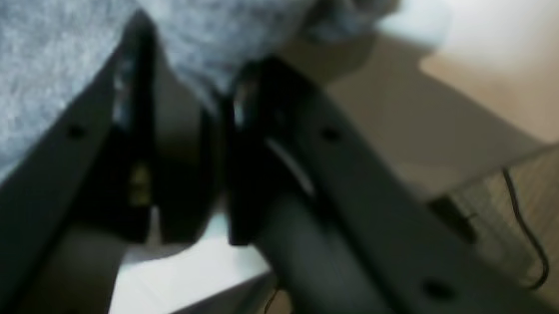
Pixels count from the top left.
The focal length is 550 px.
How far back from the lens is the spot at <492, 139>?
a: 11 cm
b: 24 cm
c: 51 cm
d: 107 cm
a: 11 cm
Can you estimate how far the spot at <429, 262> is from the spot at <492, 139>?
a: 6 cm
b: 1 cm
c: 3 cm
a: 6 cm
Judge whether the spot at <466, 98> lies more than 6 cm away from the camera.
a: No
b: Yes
b: Yes
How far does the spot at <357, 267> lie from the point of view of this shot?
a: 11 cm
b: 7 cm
b: 7 cm
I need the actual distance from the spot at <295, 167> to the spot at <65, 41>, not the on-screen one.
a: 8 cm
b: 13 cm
a: 8 cm
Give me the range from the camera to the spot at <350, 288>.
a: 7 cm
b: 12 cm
a: 7 cm
